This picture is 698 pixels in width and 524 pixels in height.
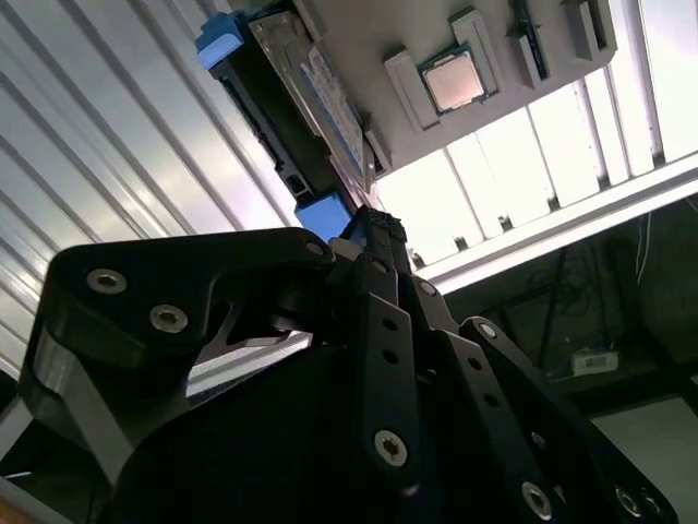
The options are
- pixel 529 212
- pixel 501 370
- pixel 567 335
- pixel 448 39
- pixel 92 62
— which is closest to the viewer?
pixel 501 370

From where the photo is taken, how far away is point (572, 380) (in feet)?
5.078

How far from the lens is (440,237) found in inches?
14.60

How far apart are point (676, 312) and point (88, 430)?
176.4cm

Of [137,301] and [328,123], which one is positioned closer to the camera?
[137,301]

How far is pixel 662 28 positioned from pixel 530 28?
0.337 ft

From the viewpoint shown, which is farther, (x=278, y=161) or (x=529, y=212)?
(x=529, y=212)

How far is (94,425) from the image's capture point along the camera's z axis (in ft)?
0.227

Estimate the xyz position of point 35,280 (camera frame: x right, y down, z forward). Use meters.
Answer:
(-0.296, 0.019, 0.407)

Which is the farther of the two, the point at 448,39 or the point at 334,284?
the point at 448,39

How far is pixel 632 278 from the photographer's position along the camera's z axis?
134.1 centimetres

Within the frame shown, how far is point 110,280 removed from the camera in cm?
7.5

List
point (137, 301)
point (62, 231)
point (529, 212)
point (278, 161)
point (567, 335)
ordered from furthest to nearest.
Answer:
point (567, 335)
point (62, 231)
point (529, 212)
point (278, 161)
point (137, 301)

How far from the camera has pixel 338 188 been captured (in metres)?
0.180

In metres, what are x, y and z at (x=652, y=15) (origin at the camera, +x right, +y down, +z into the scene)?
(0.198, -0.158, 0.277)

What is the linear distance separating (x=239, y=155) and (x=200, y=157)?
0.031m

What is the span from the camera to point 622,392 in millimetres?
1523

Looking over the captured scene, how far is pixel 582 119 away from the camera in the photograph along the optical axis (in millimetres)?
315

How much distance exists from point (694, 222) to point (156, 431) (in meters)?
1.577

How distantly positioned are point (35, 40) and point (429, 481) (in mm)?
372

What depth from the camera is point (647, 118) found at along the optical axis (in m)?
0.312

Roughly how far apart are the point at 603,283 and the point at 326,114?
4.656 feet

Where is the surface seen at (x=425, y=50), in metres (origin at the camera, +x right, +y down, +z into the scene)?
(0.052, -0.137, 0.283)
